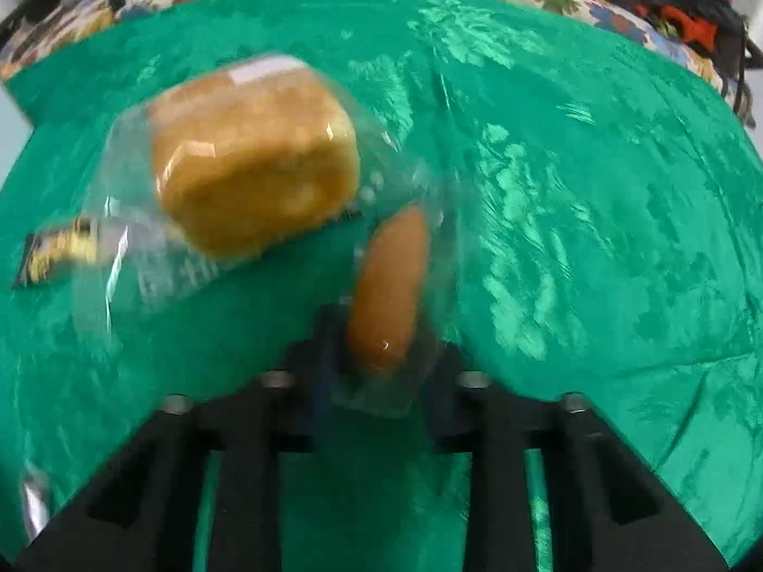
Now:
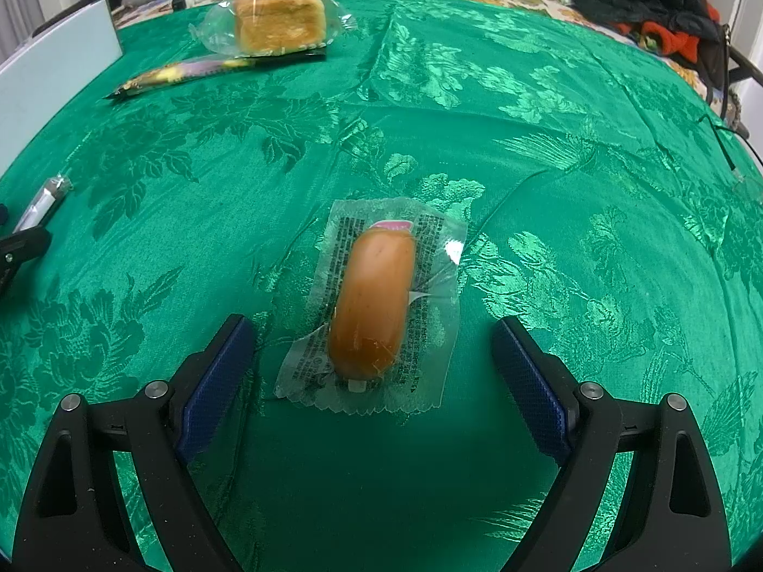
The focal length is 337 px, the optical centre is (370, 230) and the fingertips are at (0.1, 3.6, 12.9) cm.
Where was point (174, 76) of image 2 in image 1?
[95, 256]
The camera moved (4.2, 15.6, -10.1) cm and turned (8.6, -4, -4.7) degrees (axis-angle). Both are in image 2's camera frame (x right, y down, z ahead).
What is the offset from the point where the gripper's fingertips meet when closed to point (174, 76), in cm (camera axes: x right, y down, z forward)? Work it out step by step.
Same point in image 1: (95, 256)
Lens distortion: too large to triangulate
Estimated depth ≈ 23.8 cm
Right of the camera ≈ -17.4 cm
Down from the camera ≈ -13.6 cm
Offset = (right, down, depth) − fingertips = (-17.4, -13.6, 23.8) − (0.1, 3.6, 12.9) = (-17.5, -17.2, 10.9) cm
Is that point where the fingertips would close? no
